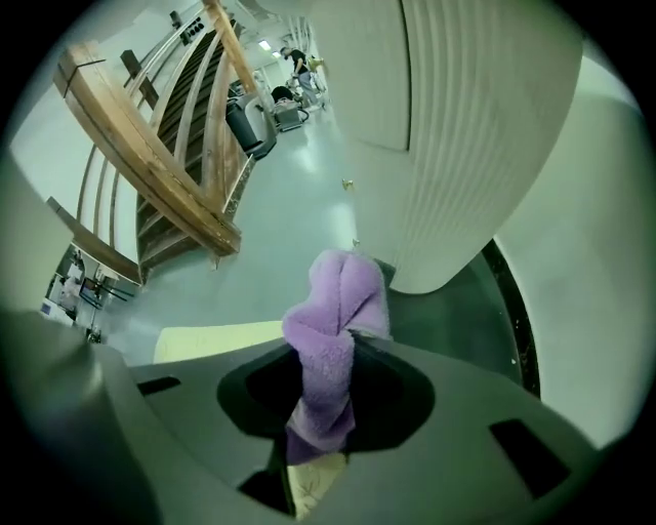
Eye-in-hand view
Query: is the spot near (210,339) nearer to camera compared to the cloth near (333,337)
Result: no
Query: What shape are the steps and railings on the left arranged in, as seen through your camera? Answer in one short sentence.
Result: They form a staircase that looks curved in this view.
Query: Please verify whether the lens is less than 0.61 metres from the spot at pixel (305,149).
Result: no
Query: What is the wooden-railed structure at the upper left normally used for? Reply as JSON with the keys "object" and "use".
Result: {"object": "staircase", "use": "walking up and down between levels"}
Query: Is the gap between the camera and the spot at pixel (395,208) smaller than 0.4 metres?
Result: yes
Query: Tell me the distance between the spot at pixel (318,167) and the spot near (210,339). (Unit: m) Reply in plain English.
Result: They're about 1.236 metres apart.
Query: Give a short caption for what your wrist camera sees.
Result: Gripper holding a fuzzy purple cloth indoors
